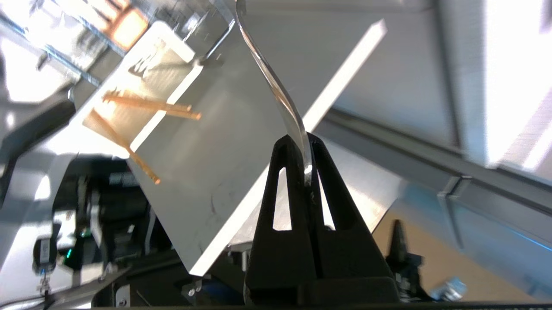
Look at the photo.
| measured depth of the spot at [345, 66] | 10 inches |
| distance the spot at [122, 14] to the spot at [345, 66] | 10 inches |
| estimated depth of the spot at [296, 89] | 10 inches |
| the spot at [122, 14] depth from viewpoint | 12 inches |
